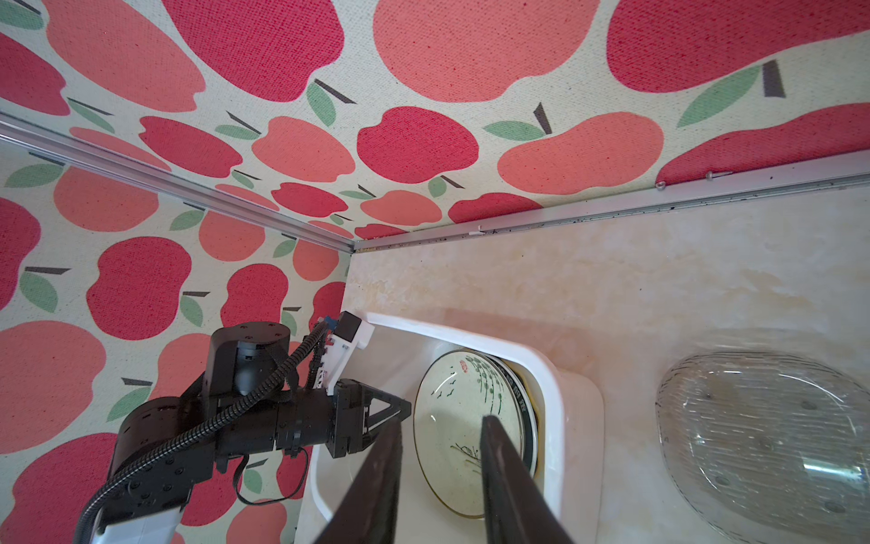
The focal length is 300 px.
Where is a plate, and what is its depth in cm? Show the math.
Position in the image: (466, 390)
Edges: (428, 485), (501, 368)
Apparent size = √((501 - 428)² + (485 - 368)²) = 138 px
Real size ≈ 17.8 cm
Distance = focal length · real size / apparent size = 300 · 17.8 / 138 = 38.7 cm
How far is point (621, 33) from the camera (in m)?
0.234
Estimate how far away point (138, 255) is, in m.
0.589
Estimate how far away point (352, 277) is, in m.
0.805
